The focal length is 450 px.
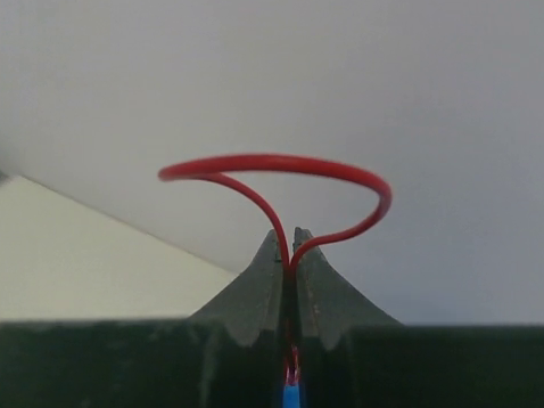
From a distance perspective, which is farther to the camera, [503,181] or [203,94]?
[203,94]

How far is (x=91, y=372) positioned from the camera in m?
0.033

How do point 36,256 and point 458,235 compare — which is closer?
point 458,235

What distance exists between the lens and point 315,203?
0.360 m

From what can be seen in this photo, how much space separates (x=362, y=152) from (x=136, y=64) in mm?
194

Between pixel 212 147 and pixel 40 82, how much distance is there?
194 mm

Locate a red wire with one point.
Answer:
[271, 162]

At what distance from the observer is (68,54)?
38.6 cm

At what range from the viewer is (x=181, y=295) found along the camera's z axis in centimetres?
45.4

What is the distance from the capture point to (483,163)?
0.270 m

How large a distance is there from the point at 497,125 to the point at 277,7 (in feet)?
0.495

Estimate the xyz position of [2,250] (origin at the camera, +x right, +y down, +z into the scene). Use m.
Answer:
(-0.285, 0.048, 0.483)

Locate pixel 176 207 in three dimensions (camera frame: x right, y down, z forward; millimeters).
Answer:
(-95, 4, 452)

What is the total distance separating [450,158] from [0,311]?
42.1cm

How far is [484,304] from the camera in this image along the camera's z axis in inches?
13.49

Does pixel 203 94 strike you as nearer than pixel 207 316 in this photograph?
No

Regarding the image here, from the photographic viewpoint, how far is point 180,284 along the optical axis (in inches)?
18.28

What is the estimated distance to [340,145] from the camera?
0.313m
